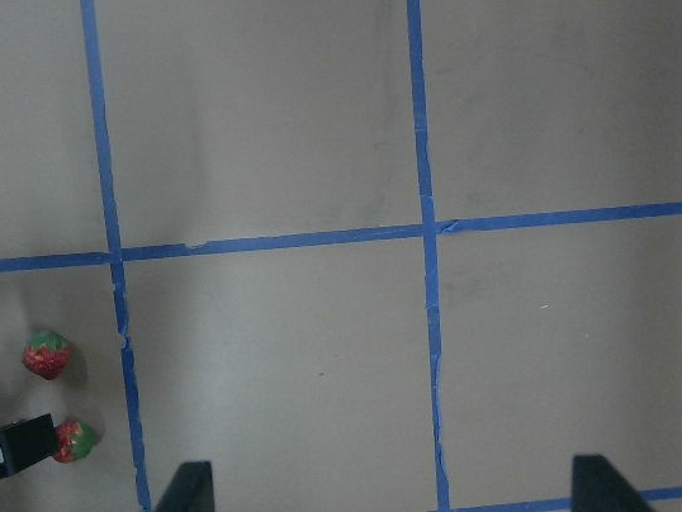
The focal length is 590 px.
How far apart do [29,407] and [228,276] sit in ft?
0.62

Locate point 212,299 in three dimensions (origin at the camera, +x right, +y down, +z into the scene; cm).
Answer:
(-10.0, 3.4, 46.0)

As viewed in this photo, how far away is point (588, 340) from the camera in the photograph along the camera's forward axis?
471 millimetres

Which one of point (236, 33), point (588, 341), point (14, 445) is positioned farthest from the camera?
point (588, 341)

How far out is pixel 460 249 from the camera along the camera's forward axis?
46.1cm

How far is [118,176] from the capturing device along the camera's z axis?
0.45 meters

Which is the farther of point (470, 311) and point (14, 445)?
point (470, 311)

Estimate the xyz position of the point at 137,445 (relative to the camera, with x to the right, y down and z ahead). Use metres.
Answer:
(-0.162, 0.151, 0.469)

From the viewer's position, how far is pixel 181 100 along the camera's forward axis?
0.44m

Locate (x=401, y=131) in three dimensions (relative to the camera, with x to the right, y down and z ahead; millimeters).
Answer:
(46, -96, 451)

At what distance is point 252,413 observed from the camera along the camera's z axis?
0.47 meters

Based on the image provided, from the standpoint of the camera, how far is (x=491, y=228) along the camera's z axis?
1.510 feet

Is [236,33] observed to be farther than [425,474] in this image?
No

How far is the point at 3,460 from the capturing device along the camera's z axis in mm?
379

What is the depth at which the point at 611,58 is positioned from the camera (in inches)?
17.71

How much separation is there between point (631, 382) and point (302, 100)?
0.35 meters

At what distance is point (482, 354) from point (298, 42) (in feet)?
0.92

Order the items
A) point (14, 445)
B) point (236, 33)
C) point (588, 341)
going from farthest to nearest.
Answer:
point (588, 341)
point (236, 33)
point (14, 445)

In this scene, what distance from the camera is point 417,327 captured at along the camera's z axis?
466mm

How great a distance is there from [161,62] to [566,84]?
307 mm

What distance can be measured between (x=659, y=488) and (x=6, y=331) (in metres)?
0.54

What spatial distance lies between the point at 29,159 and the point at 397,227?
0.932 feet

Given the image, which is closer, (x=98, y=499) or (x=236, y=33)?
(x=236, y=33)
